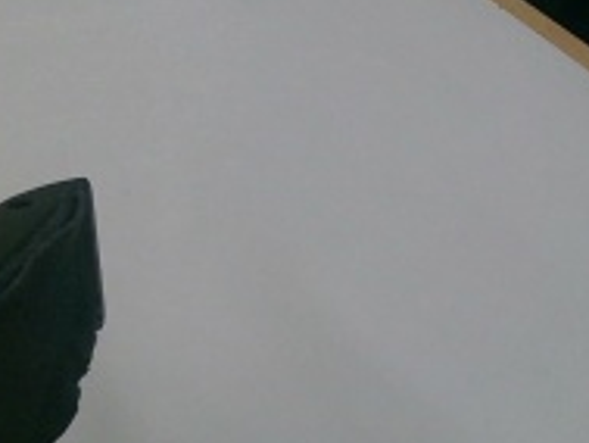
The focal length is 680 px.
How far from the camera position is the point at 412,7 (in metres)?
0.390

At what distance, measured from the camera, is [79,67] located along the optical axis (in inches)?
9.86

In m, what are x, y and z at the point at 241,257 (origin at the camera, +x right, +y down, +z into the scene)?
(-0.016, 0.011, 0.216)

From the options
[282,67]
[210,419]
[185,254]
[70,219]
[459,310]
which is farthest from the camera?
[282,67]

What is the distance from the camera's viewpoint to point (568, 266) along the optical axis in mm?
271

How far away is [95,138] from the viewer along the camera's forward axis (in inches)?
9.01

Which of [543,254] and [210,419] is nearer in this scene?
[210,419]

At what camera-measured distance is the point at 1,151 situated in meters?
0.212

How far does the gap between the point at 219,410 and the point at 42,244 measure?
112 mm

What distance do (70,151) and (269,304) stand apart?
0.269ft

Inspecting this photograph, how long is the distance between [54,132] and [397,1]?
239 millimetres

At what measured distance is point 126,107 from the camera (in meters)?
0.245

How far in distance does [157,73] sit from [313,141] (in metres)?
0.067

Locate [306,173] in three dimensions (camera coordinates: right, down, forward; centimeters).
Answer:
(0.5, -1.8, 25.4)

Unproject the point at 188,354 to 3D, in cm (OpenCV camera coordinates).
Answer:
(-2.8, 3.5, 18.7)

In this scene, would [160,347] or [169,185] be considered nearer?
[160,347]

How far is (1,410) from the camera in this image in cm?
6.8

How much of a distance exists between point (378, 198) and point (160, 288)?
0.098 metres

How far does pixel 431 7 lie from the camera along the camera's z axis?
0.400m

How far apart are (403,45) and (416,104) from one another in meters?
0.054

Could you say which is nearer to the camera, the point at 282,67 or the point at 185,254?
the point at 185,254

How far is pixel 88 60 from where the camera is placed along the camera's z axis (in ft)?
0.837

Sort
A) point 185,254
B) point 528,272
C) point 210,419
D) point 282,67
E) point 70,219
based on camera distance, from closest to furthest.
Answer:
point 70,219 < point 210,419 < point 185,254 < point 528,272 < point 282,67
